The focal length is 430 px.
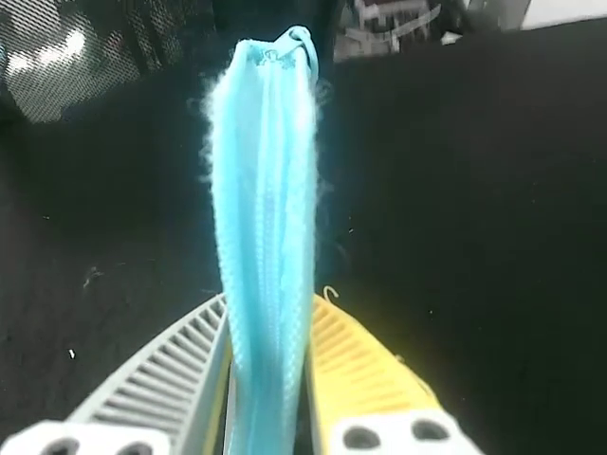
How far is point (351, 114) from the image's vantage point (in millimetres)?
367

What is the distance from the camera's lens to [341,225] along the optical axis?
30.2cm

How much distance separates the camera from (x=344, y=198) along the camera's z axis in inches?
12.41

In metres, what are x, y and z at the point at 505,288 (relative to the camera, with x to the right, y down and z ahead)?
(0.117, 0.035, 0.247)

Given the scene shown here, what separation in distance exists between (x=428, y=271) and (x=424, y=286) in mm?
11

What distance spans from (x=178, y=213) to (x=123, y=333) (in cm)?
9.4

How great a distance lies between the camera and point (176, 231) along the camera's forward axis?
0.312 m

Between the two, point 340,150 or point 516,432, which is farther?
point 340,150

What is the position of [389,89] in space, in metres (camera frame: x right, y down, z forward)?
(0.075, -0.120, 0.374)

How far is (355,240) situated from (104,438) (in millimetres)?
236

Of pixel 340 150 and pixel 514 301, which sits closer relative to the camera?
pixel 514 301

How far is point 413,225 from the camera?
0.290m

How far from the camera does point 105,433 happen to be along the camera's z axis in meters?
0.070

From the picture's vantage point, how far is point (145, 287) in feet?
0.943

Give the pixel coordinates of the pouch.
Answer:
(266,209)

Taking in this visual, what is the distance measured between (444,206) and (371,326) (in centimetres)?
10.0

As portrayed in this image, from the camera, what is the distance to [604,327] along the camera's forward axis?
0.730ft
